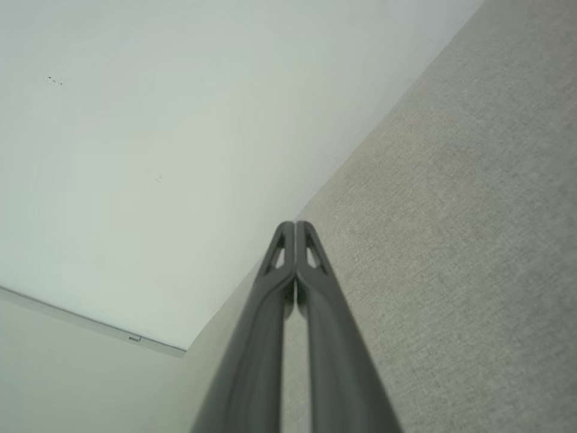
Pixel [538, 304] — depth? Answer in cm. Return JSON.
Answer: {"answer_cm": 14.2}
Taking depth into account, what's the distance between pixel [561, 338] and pixel [441, 97]? Answer in cm. Return JSON.
Answer: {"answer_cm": 24.4}
Please determine how far apart pixel [476, 49] and pixel [475, 416] are. Answer in cm. Return JSON.
Answer: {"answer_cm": 31.7}
How long would a straight line from pixel [277, 29] to pixel [442, 33] be? Answer in cm. Return JSON.
Answer: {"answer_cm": 28.9}
Please report the distance between the lens and pixel [277, 29]. Answer in cm. Return JSON.
Answer: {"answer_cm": 50.7}
camera to pixel [561, 338] distance pls
Answer in cm. Return JSON.
Answer: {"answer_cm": 12.9}
Give me the depth of pixel [442, 33]. Answer in cm. Return JSON.
Answer: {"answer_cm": 50.0}
